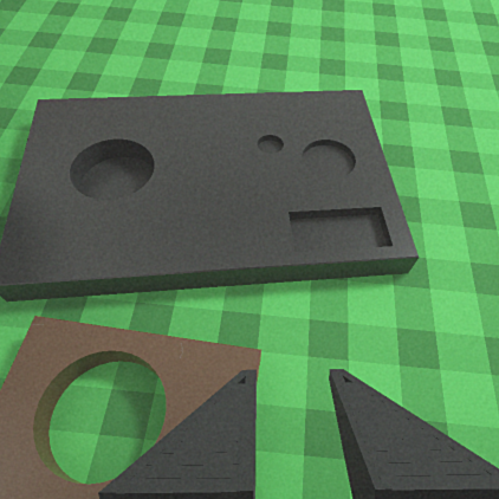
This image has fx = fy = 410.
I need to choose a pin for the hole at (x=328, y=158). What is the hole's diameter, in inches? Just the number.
1.1

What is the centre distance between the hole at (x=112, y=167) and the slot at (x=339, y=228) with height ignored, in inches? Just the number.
4.5

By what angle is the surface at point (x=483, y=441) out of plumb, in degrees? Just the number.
90

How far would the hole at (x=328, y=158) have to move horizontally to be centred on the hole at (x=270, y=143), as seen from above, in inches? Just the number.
1.2

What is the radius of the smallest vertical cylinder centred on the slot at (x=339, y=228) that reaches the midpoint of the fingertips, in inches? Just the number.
3.1

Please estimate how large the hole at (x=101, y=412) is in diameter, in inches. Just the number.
1.8

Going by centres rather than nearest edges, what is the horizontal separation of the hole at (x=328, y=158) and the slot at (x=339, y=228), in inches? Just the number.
1.7

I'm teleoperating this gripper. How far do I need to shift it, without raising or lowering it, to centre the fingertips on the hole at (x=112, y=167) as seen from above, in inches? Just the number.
5.3

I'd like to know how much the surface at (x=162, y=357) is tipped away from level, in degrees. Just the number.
0

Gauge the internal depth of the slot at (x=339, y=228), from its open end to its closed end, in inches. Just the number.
0.2

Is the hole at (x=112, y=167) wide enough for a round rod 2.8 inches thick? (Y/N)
N.

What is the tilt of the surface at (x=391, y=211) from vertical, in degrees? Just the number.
90

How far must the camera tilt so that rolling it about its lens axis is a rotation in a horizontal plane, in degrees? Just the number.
34

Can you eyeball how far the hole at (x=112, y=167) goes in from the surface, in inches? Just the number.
0.5

